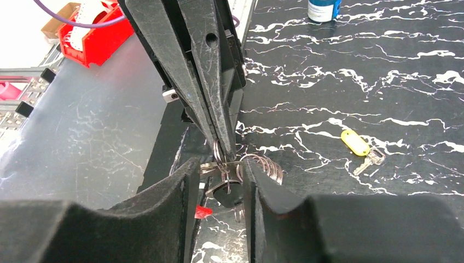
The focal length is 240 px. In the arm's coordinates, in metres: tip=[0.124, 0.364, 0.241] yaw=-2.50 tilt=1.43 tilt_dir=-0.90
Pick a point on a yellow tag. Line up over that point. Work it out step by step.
Yellow tag: at (353, 141)
Where the gripper would land: (222, 166)
Offset right in the picture ≈ 0.152 m
Offset up in the picture ≈ 0.113 m
Picture right, in the arm's axes = (cos(yaw), sin(yaw)) = (cos(-2.50), sin(-2.50)) = (-0.801, -0.598)
Picture up, in the arm's axes = (-sin(yaw), cos(yaw)) = (0.598, -0.801)
Move = offset right × picture right + offset up × picture up = 0.152 × (-0.801, -0.598) + 0.113 × (0.598, -0.801) = (-0.054, -0.181) m
New position = tip + move = (0.124, 0.364) + (-0.054, -0.181) = (0.070, 0.183) m
Distance to move = √((-0.054)² + (-0.181)²) = 0.189 m
Already lined up (within 0.02 m)? 0.189 ≥ 0.02, so no
